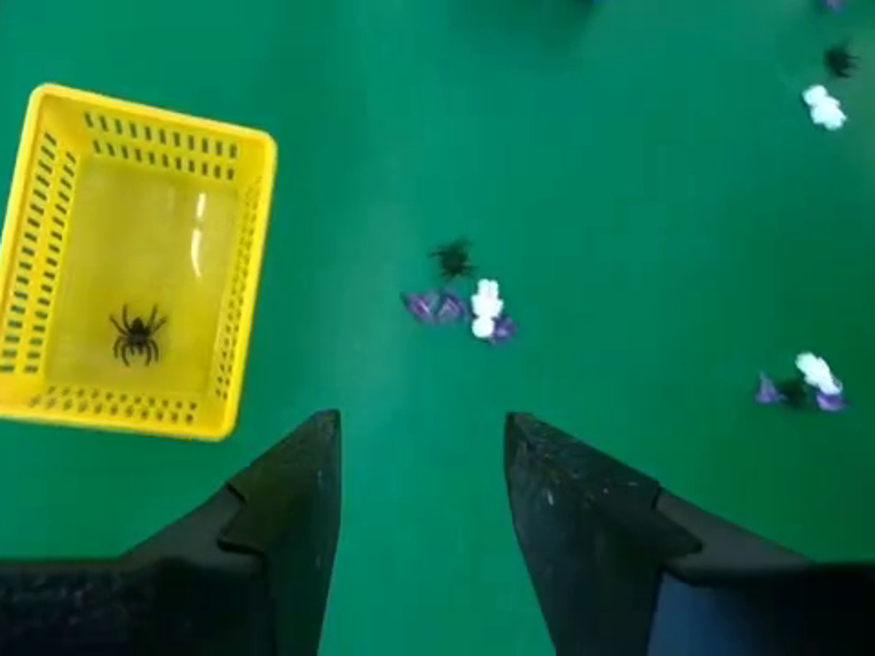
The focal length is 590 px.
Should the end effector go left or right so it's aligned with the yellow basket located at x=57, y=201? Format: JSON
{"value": "left"}

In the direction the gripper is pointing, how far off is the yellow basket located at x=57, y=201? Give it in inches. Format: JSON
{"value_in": 8.2}

